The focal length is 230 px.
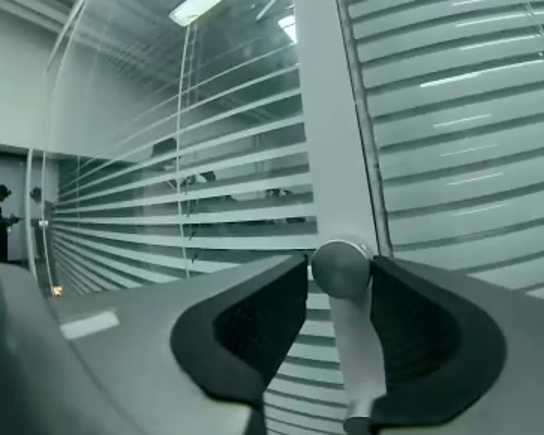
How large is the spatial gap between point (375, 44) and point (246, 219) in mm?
174

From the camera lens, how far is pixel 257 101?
17.9cm

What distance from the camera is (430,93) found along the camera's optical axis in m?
0.103

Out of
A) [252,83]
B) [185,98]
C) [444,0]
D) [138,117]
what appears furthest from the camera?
[138,117]

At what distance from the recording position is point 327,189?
0.117 metres

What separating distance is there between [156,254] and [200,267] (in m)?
0.082

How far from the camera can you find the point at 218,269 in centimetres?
22.6

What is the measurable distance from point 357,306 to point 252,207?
0.370ft

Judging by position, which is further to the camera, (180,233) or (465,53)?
(180,233)

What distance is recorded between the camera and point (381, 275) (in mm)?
89

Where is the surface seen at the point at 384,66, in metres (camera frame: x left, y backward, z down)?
(-0.073, -0.117, -0.102)

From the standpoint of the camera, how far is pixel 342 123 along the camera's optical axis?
0.106 metres

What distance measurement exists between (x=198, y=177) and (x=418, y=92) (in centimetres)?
20.8

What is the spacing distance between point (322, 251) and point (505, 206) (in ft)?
0.373

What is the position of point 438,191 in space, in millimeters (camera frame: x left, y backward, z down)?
(-99, -113, -11)

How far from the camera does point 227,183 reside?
8.14 inches

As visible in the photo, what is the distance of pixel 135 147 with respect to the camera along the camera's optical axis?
0.302 m

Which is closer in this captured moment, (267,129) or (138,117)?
(267,129)

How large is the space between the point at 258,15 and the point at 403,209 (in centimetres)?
22.1

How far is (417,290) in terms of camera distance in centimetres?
6.7

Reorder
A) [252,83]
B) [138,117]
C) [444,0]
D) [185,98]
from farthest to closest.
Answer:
[138,117]
[185,98]
[252,83]
[444,0]

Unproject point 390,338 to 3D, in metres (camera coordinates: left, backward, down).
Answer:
(-0.048, -0.090, 0.057)

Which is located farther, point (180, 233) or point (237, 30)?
point (180, 233)
